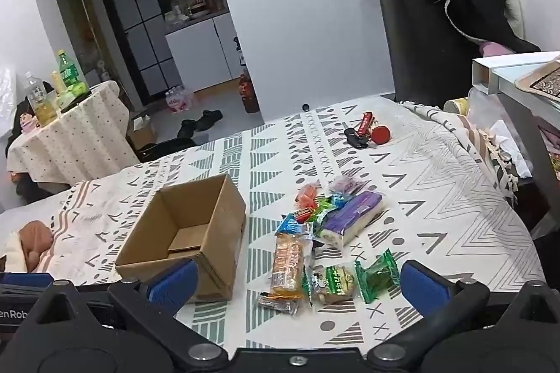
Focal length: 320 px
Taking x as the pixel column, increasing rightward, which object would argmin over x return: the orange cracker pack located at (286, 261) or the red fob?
the orange cracker pack
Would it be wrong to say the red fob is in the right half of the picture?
no
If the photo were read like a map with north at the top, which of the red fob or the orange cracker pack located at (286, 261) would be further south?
the orange cracker pack
